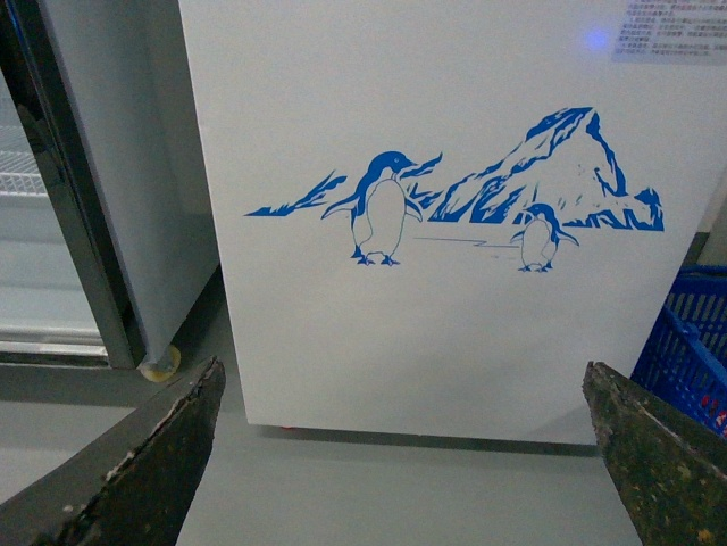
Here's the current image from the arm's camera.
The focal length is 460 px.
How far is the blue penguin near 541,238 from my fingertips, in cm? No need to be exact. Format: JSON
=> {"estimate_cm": 39}
